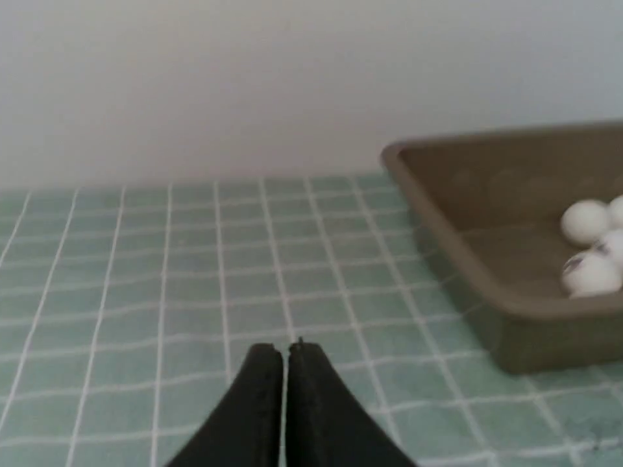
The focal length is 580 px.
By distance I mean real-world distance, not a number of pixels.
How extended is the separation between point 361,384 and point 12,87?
0.405m

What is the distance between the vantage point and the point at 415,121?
2.019ft

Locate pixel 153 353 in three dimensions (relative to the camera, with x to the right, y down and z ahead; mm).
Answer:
(-107, 82, 391)

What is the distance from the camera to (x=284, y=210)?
1.826 feet

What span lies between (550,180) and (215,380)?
343 millimetres

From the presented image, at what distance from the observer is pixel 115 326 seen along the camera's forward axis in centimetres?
41.3

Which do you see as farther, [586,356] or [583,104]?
[583,104]

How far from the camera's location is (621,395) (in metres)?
0.373

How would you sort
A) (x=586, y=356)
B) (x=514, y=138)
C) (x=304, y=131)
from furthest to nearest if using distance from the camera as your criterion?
(x=304, y=131)
(x=514, y=138)
(x=586, y=356)

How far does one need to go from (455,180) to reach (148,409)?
308 millimetres

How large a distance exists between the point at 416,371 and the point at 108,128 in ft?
1.208

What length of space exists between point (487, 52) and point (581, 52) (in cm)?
10.1

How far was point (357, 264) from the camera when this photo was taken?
485 mm

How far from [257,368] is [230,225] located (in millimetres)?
437

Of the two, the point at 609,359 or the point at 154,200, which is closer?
the point at 609,359

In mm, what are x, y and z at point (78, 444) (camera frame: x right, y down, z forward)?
(-133, 121, 328)

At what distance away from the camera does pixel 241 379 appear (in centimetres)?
9.7

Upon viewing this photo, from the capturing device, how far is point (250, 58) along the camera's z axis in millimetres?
541

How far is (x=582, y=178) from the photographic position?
0.540m

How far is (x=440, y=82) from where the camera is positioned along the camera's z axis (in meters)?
0.596

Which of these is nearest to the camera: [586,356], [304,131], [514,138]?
[586,356]

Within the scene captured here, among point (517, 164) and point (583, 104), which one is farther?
point (583, 104)

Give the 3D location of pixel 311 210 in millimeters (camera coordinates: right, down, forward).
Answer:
(0, -22, 558)
